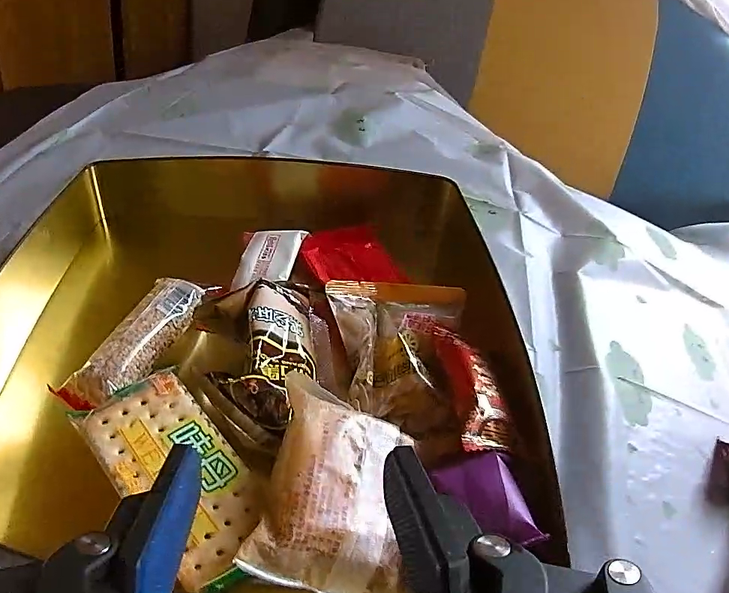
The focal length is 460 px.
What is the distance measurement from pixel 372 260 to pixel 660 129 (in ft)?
3.115

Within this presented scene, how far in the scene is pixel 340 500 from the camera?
0.153 meters

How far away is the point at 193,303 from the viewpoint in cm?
24.4

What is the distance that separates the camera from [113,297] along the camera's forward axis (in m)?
0.262

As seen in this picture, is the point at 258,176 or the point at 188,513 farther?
the point at 258,176

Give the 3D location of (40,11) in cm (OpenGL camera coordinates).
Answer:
(-62.9, 62.2, -64.2)

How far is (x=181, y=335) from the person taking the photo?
23.3cm

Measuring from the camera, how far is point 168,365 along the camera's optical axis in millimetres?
219

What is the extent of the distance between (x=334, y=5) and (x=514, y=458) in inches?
40.52

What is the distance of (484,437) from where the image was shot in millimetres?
187

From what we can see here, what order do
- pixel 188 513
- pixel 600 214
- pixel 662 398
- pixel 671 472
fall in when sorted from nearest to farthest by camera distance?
pixel 188 513 → pixel 671 472 → pixel 662 398 → pixel 600 214

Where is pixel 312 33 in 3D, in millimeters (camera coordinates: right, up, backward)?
(-98, 620, -951)

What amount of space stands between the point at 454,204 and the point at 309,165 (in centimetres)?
10.6

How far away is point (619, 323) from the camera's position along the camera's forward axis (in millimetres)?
330

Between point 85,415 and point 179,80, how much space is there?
1.864 ft

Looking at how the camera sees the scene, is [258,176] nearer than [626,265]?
Yes

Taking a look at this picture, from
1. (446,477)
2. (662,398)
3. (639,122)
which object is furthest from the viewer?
(639,122)

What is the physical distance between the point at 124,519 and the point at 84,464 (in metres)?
0.143

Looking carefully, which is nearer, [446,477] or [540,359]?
[446,477]

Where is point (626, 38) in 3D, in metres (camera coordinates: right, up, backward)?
(0.600, 0.568, -0.777)

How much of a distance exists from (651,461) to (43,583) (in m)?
0.309

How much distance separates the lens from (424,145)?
1.570ft

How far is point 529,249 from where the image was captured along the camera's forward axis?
0.373 metres
